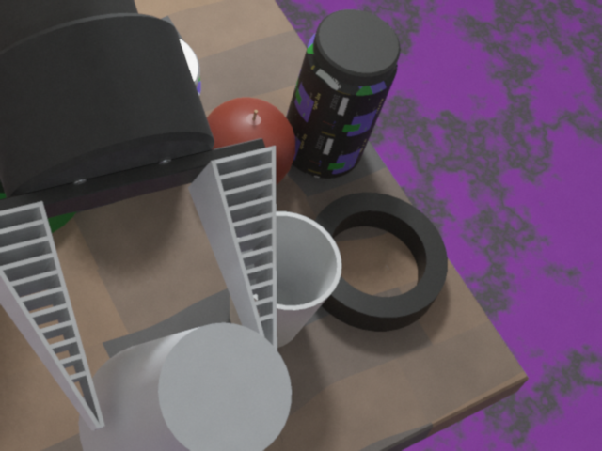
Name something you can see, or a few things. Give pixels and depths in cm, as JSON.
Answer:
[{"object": "jar", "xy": [341, 91], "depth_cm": 81.8}]

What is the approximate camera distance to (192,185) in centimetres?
46.1

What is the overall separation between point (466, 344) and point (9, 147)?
1.713ft

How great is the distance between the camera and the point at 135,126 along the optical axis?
40.3cm

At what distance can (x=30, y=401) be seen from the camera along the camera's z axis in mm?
773

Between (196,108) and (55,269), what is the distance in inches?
3.15

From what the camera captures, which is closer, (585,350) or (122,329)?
(122,329)

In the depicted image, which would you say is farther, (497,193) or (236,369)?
(497,193)

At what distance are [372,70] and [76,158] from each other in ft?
1.440

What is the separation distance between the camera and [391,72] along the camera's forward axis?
32.48 inches

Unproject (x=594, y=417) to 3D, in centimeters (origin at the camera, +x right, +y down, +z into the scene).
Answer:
(43.5, 28.5, 167.5)

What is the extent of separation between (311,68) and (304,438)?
10.51 inches

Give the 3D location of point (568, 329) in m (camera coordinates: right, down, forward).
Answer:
(0.414, 0.161, 1.747)

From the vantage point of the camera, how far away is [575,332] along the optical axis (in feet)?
5.732

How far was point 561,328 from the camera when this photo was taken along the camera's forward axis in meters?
1.746

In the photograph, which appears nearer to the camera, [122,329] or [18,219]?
[18,219]

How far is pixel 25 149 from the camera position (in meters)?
0.406

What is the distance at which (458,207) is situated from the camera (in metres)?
1.828
